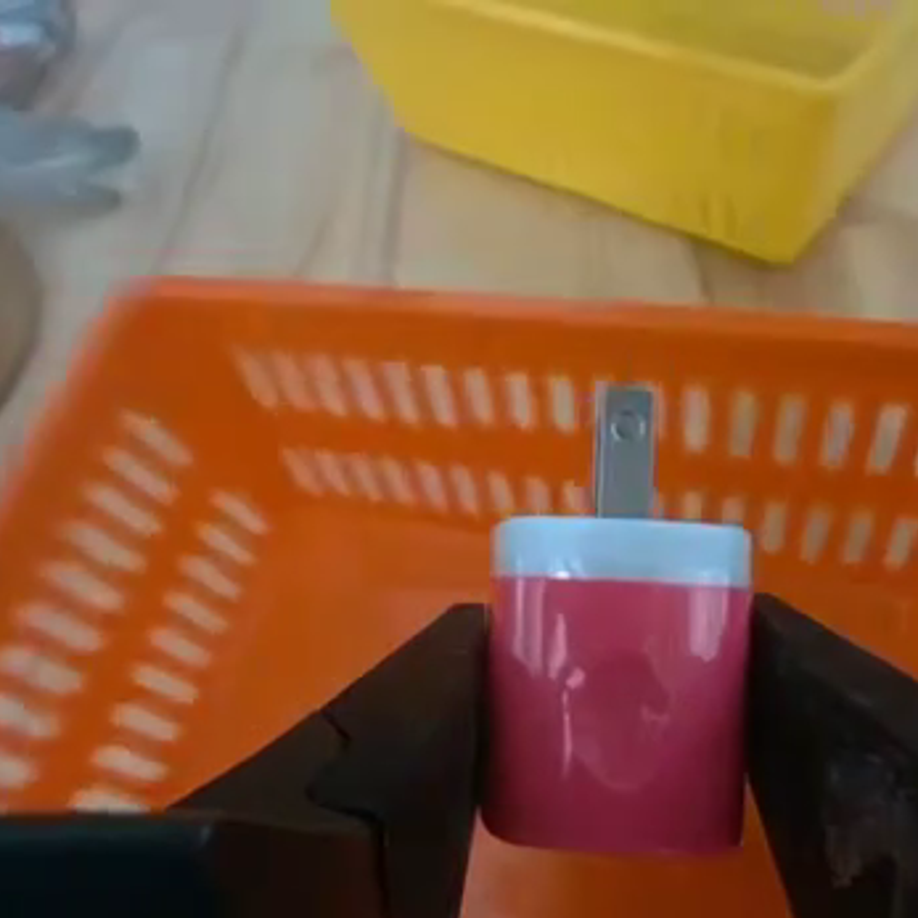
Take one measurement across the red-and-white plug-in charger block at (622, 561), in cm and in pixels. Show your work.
Physical size ≈ 4.9 cm
Endpoints: (611, 849), (629, 402)
Apparent size = √((629 - 611)² + (849 - 402)²) = 447 px
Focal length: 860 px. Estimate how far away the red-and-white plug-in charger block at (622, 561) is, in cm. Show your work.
Distance = focal length · physical size / apparent size = 860 · 4.9 / 447 = 9.4 cm
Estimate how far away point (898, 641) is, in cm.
14.8
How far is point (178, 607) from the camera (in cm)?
15.3
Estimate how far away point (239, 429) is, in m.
0.161
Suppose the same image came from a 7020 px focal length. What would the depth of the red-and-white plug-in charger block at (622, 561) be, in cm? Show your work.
Distance = focal length · physical size / apparent size = 7020 · 4.9 / 447 = 77.0 cm
